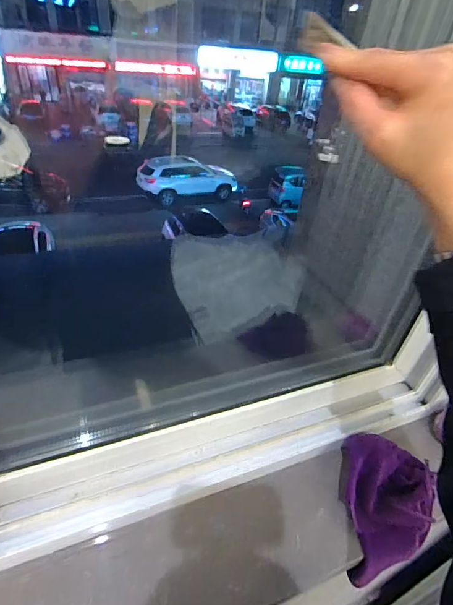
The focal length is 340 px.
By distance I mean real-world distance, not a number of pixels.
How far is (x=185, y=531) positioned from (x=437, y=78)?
0.510 metres

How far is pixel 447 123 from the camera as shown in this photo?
0.701 ft

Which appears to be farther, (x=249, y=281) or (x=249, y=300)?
(x=249, y=281)

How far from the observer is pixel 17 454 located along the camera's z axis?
0.430 metres

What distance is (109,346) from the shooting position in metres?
0.866

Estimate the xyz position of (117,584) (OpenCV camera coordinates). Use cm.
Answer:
(-12.3, 31.6, 38.5)

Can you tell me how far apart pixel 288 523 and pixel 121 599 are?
0.697ft

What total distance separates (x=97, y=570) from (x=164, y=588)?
0.081 meters

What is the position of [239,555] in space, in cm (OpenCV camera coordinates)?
(1.6, 31.1, 42.7)

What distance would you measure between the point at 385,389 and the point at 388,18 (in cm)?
74.6

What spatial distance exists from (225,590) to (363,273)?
2.021 feet

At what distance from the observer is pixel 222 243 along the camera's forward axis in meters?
2.901

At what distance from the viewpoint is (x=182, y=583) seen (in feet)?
1.302

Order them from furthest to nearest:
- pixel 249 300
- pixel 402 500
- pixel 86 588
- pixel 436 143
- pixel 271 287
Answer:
1. pixel 271 287
2. pixel 249 300
3. pixel 402 500
4. pixel 86 588
5. pixel 436 143

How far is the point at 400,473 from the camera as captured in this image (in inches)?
18.32

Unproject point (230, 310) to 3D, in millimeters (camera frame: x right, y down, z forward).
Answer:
(28, 54, 2288)

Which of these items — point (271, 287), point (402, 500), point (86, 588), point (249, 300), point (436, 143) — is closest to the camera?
point (436, 143)

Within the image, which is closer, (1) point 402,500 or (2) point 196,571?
(2) point 196,571

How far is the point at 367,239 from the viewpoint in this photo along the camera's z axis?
0.753m

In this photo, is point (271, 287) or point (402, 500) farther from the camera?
point (271, 287)

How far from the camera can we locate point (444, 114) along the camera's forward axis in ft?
0.690

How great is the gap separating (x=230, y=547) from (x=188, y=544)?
0.170 feet

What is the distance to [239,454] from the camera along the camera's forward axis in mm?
494
